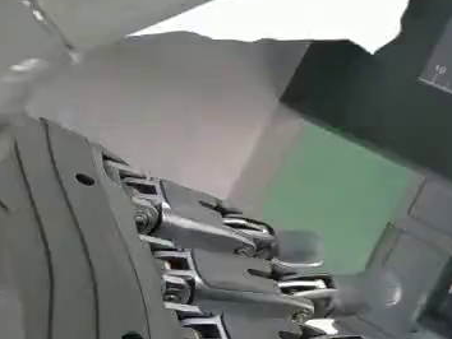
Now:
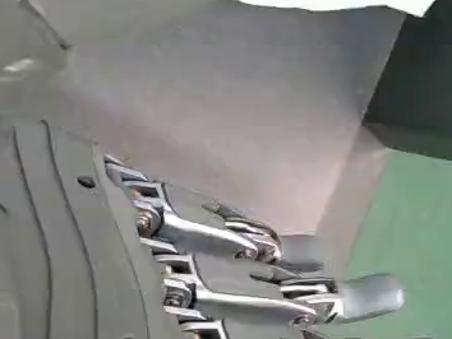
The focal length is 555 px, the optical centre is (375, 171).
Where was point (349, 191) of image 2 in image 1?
[265, 156]
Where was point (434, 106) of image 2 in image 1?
[341, 101]
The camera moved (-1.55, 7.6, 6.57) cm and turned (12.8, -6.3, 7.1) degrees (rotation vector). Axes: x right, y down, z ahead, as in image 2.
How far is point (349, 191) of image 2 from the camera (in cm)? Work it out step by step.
Same point in image 1: (265, 156)
Lens distortion: small
With the camera's turn undone = (265, 156) rotated by (-12.8, 6.3, -7.1) degrees = (332, 291)
Disparity in y = 291 − 191 = 100 px
Pixels from centre = 291 − 171 = 120 px
Depth = (focal length × move down − pixels from centre × move ahead) / disparity = (555 × 7.6 − 120 × 6.57) / 100 = (4218 − 788.4) / 100 = 3429.6 / 100 = 34.3 cm
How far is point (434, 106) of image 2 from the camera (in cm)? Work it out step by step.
Same point in image 1: (341, 101)
Lens distortion: small
With the camera's turn undone = (341, 101) rotated by (-12.8, 6.3, -7.1) degrees = (402, 226)
Disparity in y = 226 − 106 = 120 px
Pixels from centre = 226 − 171 = 55 px
Depth = (focal length × move down − pixels from centre × move ahead) / disparity = (555 × 7.6 − 55 × 6.57) / 120 = (4218 − 361.35) / 120 = 3856.65 / 120 = 32.1 cm
